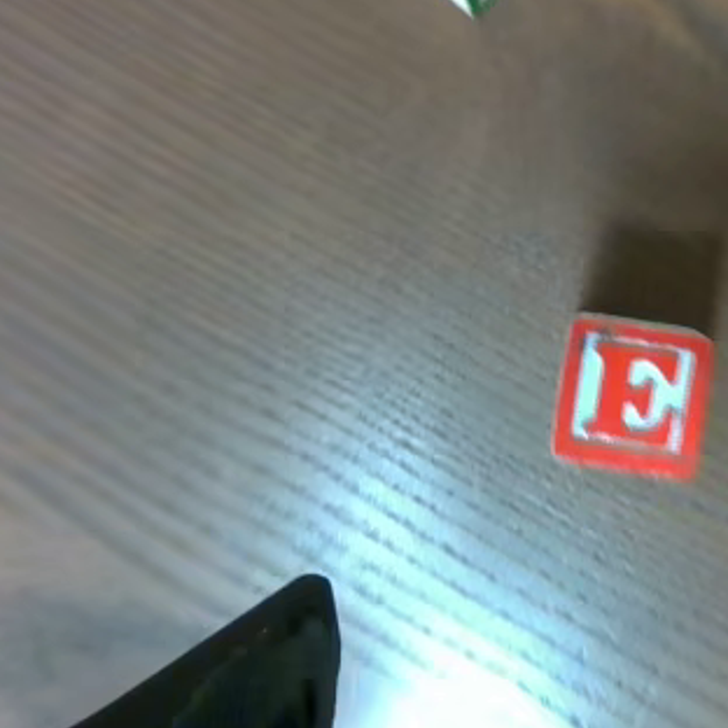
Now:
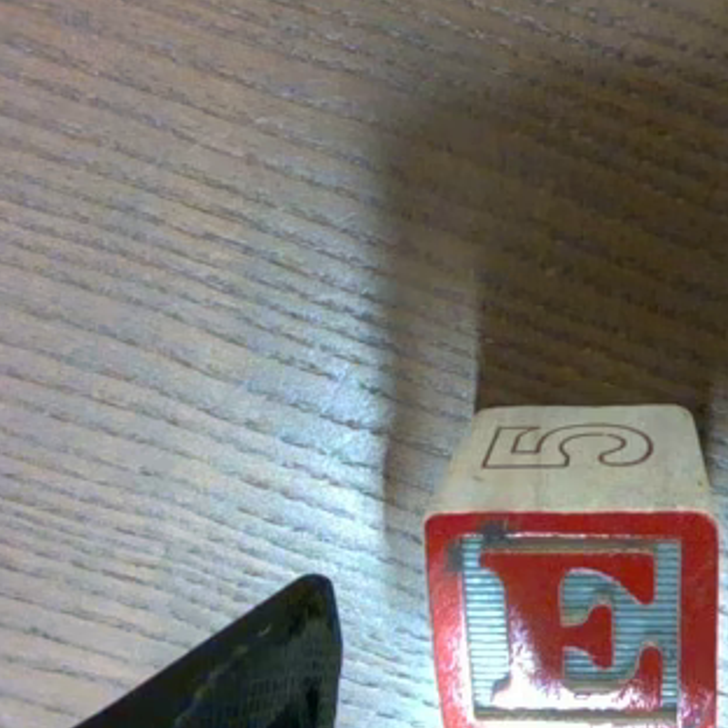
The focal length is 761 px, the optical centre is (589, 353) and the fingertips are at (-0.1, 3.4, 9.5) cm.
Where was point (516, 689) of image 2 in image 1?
[597, 426]
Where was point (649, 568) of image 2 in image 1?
[676, 365]
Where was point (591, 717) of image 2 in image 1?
[632, 449]
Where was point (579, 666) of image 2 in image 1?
[631, 417]
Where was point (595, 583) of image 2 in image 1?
[648, 370]
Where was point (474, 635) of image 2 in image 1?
[582, 391]
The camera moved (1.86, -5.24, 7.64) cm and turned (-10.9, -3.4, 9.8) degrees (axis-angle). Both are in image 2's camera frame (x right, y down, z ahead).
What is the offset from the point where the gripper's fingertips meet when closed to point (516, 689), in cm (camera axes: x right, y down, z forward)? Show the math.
In image 1: (597, 426)
Lens distortion: small
Without the rotation = (597, 426) rotated by (10.9, 3.4, -9.8) degrees = (642, 275)
Shift in y = 275 - 689 = -414 px
Pixels from centre = 275 - 353 = -78 px
Depth = (focal length × move down - pixels from centre × move ahead) / shift = (761 × (-5.24) - (-78) × 7.64) / (-414) = (-3987.64 - (-595.92)) / (-414) = -3391.72 / (-414) = 8.2 cm
Right of the camera = (x - centre x) × depth / focal length = (516 - 589) × 8.2 / 761 = -0.8 cm
Down from the camera = (y - centre y) × depth / focal length = (689 - 353) × 8.2 / 761 = 3.6 cm
From the fingertips = (right, down, depth) - fingertips = (-0.8, 3.6, 8.2) - (-0.1, 3.4, 9.5) = (-0.7, 0.2, -1.3) cm
Between the fingers? yes
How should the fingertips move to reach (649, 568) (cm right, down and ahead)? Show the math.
In image 1: (676, 365)
Lens distortion: small
Without the rotation = (676, 365) rotated by (10.9, 3.4, -9.8) degrees = (712, 200)
Shift in y = 200 - 568 = -368 px
Pixels from centre = 200 - 353 = -153 px
Depth = (focal length × move down - pixels from centre × move ahead) / shift = (761 × (-5.24) - (-153) × 7.64) / (-368) = (-3987.64 - (-1168.92)) / (-368) = -2818.72 / (-368) = 7.7 cm
Right of the camera = (x - centre x) × depth / focal length = (649 - 589) × 7.7 / 761 = 0.6 cm
Down from the camera = (y - centre y) × depth / focal length = (568 - 353) × 7.7 / 761 = 2.2 cm
From the fingertips = (right, down, depth) - fingertips = (0.6, 2.2, 7.7) - (-0.1, 3.4, 9.5) = (0.7, -1.2, -1.8) cm
Between the fingers? no
